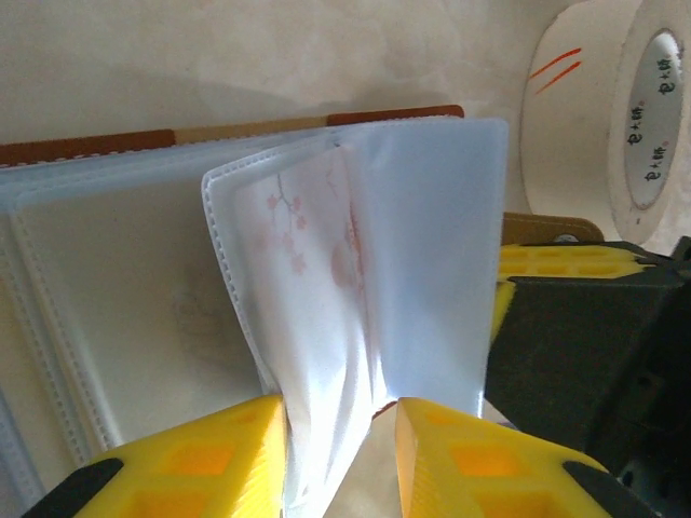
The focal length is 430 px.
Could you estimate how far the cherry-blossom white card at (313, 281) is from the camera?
9.6 cm
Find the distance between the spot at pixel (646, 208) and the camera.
20.7 cm
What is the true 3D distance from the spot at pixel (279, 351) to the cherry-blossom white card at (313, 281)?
1.7 cm
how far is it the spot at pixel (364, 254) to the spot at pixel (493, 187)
3.8 cm
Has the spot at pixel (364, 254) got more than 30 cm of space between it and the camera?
no
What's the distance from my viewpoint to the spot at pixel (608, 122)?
16.2 cm
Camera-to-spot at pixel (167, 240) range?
9.5 cm
